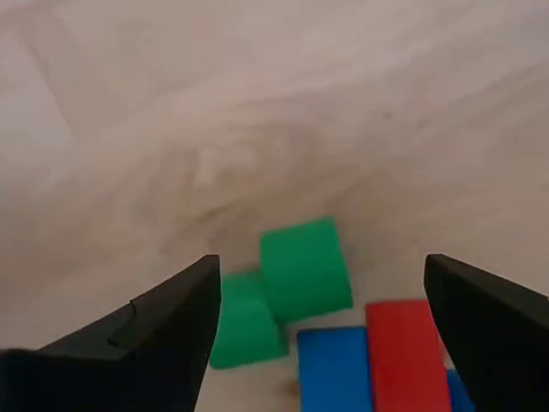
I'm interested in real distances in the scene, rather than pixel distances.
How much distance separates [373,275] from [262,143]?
0.070 meters

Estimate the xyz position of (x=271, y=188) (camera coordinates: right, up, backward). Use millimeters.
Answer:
(-1, 7, -147)

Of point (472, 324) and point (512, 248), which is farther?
point (512, 248)

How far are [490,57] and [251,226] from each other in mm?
110

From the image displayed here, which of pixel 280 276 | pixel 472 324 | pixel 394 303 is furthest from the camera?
pixel 394 303

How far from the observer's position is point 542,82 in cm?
13.3

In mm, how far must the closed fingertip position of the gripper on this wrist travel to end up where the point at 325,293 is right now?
23

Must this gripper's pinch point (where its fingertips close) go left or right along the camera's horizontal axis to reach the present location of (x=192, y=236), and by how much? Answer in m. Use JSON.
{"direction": "left", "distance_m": 0.047}

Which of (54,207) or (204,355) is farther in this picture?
(54,207)

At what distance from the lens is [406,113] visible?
13.8 cm

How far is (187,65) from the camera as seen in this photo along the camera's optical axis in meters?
0.139

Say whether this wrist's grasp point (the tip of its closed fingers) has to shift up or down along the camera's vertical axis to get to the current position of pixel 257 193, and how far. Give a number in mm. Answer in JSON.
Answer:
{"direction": "up", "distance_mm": 25}

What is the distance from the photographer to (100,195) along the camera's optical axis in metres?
0.151

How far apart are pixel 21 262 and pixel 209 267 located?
0.111 m

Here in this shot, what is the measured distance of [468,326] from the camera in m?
0.083

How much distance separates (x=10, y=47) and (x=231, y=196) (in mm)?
99

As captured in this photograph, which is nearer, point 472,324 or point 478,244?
point 472,324

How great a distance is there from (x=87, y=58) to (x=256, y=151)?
0.072 meters

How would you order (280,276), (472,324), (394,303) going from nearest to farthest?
(472,324) → (280,276) → (394,303)

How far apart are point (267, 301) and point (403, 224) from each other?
0.204 ft

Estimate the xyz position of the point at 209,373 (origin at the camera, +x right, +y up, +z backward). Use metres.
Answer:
(-0.029, -0.075, -0.166)

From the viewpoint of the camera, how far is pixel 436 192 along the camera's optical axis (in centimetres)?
14.4

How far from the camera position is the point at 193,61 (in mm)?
138

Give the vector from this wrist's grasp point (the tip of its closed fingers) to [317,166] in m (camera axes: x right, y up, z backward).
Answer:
(0.003, 0.035, -0.035)

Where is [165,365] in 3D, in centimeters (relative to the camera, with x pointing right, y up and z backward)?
(-2.1, -3.1, -7.1)

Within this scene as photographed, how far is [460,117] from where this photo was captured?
0.137m

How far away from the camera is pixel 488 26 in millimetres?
130
